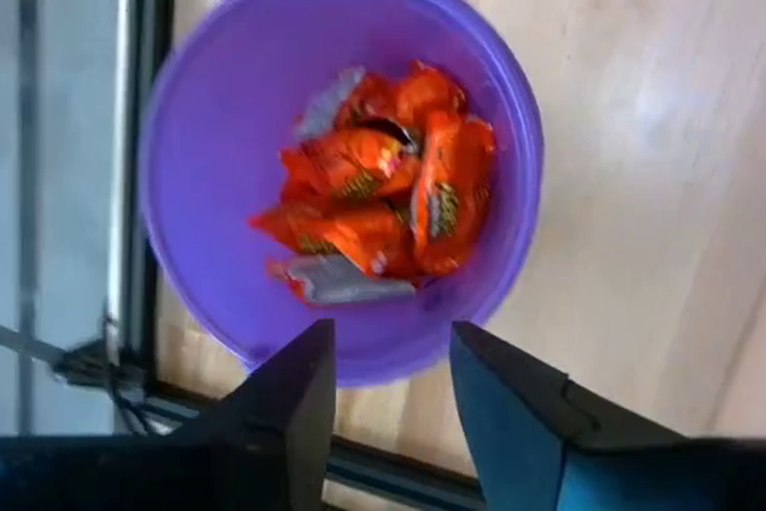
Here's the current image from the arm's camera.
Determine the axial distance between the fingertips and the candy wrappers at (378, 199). 116 millimeters.
